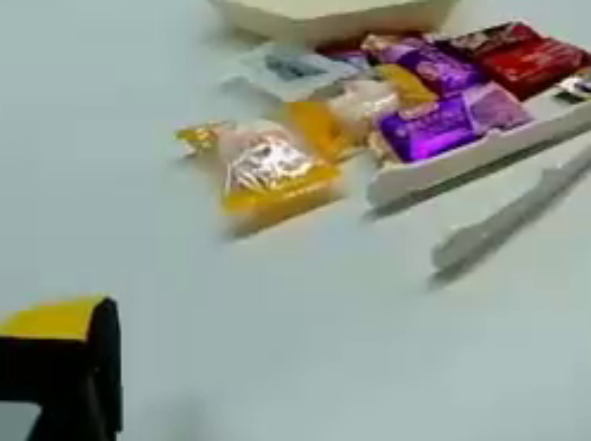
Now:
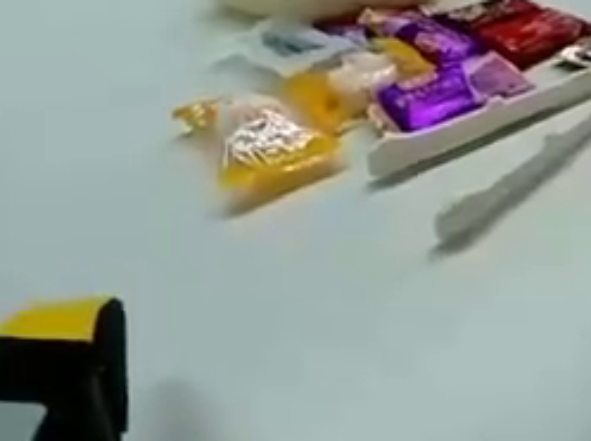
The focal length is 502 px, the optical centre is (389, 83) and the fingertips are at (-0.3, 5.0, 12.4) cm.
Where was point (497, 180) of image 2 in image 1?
[493, 213]
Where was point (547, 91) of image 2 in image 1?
[545, 123]
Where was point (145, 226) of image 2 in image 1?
[148, 245]
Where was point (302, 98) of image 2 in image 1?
[305, 125]
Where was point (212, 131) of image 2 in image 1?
[215, 154]
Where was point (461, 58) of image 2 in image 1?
[462, 87]
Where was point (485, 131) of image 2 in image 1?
[483, 162]
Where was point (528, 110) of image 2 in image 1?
[525, 142]
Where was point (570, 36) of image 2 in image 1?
[570, 67]
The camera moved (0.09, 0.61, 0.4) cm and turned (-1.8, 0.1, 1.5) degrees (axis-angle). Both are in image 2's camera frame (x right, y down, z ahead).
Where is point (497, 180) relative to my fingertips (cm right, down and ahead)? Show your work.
In image 1: (493, 213)
Lens distortion: too large to triangulate
Depth by eye ~ 17.7 cm
Right of the camera = (x - centre x) * depth / focal length = (497 - 389) * 17.7 / 502 = 3.8 cm
Down from the camera = (y - centre y) * depth / focal length = (180 - 83) * 17.7 / 502 = 3.4 cm
Offset = (right, down, depth) - fingertips = (3.8, 3.4, 17.7) - (-0.3, 5.0, 12.4) = (4.1, -1.6, 5.3) cm
If I closed now, would that point be between the fingertips? no
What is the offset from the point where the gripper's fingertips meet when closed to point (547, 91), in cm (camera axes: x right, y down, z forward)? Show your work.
In image 1: (545, 123)
Lens distortion: too large to triangulate
Depth by eye ~ 23.0 cm
Right of the camera ~ 7.5 cm
Down from the camera ~ 0.4 cm
Offset = (right, down, depth) - fingertips = (7.5, 0.4, 23.0) - (-0.3, 5.0, 12.4) = (7.8, -4.6, 10.6) cm
If I closed now, would that point be between the fingertips? no
